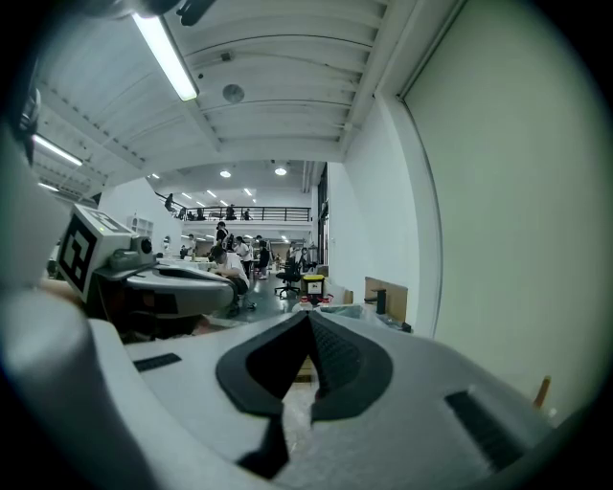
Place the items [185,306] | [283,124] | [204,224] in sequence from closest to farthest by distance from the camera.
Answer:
[185,306]
[283,124]
[204,224]

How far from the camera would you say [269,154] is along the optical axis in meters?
1.947

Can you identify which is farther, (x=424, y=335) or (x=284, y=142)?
(x=284, y=142)

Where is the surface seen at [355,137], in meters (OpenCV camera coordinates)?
(0.635, -1.335, 1.601)

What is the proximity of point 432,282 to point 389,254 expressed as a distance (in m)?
0.385

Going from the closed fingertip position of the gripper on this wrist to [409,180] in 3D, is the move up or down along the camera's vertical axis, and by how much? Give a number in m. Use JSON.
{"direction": "up", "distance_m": 0.416}

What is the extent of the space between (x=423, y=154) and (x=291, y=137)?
6.112ft

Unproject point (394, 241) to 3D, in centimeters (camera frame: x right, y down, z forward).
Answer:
(63.1, 2.2, 95.0)

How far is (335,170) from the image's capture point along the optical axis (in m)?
2.699

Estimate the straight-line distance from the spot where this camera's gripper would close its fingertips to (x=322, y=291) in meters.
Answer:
2.633

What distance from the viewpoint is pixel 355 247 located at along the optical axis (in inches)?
67.01

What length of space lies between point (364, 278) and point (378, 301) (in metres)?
0.540

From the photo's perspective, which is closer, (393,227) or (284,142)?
(393,227)

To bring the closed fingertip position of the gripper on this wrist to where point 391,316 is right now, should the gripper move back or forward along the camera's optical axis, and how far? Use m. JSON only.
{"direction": "forward", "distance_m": 0.685}

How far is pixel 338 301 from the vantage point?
1.866 m

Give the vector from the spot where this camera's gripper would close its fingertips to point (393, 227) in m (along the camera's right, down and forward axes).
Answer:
(0.638, -0.137, 0.856)

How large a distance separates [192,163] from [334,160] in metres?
2.409

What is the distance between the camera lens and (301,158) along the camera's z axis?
2.081 metres

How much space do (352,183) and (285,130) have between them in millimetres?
1225

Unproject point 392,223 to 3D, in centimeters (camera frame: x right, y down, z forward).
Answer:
(63.3, -11.4, 97.6)

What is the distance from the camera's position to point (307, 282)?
8.519 feet

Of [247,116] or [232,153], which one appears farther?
[232,153]

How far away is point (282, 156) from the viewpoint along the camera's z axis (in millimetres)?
2021

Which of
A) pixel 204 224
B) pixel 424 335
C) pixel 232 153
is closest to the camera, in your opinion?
pixel 424 335

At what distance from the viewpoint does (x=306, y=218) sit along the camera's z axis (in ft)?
13.512

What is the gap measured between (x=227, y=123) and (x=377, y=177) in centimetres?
206.4

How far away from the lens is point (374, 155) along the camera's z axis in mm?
1191
